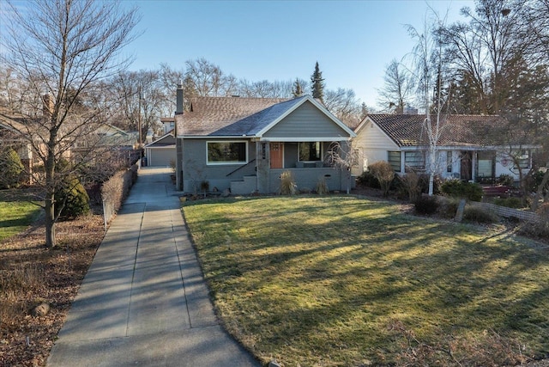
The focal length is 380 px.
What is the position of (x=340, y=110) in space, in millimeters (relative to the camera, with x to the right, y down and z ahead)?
(10195, -11182, 58000)

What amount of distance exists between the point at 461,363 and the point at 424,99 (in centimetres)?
1699

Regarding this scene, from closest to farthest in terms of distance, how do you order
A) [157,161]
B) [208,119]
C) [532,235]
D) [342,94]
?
1. [532,235]
2. [208,119]
3. [157,161]
4. [342,94]

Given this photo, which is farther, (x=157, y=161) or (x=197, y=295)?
(x=157, y=161)

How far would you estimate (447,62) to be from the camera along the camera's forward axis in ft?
79.1

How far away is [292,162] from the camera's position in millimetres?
21547

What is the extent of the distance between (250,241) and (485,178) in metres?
19.6

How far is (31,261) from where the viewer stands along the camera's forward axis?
26.0ft

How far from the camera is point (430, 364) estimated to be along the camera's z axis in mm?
4082

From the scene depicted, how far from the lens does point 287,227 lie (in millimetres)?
10859

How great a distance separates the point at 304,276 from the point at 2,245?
7.78 meters

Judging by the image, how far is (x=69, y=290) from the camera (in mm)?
6453

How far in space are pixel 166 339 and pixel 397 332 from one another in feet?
9.53

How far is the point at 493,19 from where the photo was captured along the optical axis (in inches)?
993

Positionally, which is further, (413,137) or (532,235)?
(413,137)

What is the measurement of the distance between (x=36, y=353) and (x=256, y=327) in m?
2.62

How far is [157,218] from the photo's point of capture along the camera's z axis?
13.0 meters

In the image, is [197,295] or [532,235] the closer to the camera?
[197,295]

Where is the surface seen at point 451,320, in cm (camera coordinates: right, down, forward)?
(240, 185, 513)

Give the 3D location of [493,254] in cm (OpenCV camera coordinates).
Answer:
(473, 154, 816)

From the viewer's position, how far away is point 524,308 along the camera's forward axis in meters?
5.54

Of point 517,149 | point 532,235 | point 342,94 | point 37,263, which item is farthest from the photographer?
point 342,94

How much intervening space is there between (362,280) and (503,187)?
54.9ft
